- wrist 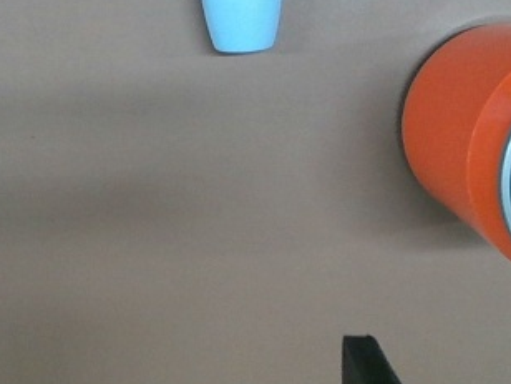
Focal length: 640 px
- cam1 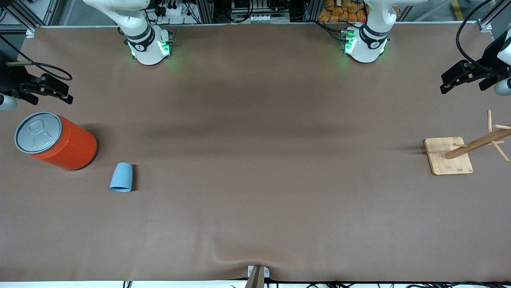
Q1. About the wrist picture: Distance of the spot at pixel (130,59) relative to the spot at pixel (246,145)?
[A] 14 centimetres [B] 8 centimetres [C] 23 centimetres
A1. A

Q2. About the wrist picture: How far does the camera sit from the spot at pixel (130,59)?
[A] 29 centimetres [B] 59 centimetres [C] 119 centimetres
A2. B

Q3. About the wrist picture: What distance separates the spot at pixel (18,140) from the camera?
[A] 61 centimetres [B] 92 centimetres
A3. A

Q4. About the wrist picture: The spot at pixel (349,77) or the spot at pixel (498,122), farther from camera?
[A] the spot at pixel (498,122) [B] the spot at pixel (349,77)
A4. B

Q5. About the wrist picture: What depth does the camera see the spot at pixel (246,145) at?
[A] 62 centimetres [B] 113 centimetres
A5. A

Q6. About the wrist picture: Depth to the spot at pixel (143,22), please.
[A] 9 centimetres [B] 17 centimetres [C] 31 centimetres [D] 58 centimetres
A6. D

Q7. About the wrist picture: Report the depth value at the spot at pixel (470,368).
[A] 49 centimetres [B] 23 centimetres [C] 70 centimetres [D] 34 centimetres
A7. C

